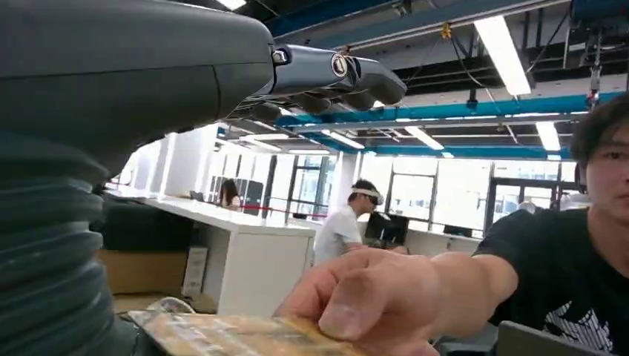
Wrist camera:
the spot at (114,282) observed depth (millimeters)	752
depth to the spot at (110,212) (millimeters)	740
true distance the spot at (110,212) to the spot at (114,282) (millimeters)	169
